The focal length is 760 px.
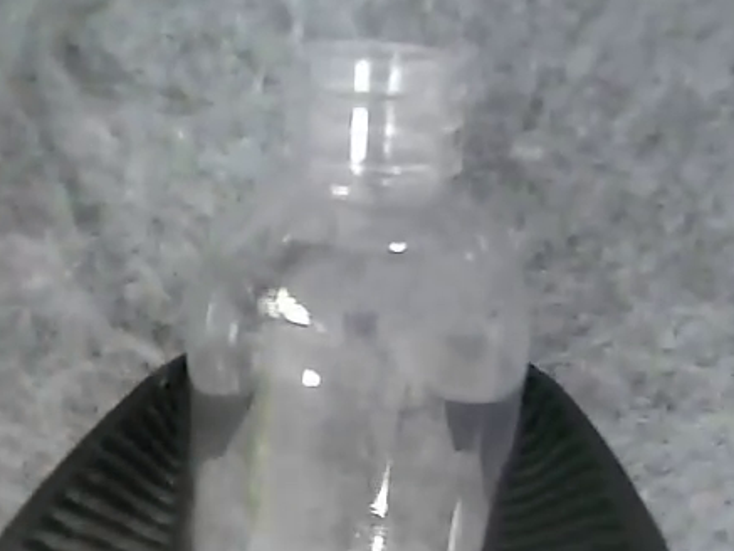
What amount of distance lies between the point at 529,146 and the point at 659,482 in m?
0.07

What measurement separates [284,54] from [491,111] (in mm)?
34

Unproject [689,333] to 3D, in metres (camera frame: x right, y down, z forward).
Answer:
(0.058, 0.010, 0.137)

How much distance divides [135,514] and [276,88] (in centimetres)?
6.5

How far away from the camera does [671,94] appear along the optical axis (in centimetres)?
12.1

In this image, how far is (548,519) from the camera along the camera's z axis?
94 millimetres

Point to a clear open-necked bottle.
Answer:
[380,175]

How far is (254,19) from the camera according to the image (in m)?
0.12

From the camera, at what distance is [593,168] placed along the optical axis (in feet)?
0.41

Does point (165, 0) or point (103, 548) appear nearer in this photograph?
point (103, 548)

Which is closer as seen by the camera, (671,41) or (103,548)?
(103,548)

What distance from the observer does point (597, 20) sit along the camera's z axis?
11.6cm

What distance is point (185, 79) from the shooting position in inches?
4.64

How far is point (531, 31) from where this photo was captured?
11.6cm

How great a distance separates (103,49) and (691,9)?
9.1cm

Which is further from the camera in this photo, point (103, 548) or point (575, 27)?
point (575, 27)

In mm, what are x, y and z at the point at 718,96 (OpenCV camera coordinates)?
(57, -29, 121)

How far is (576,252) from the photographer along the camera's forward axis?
130mm
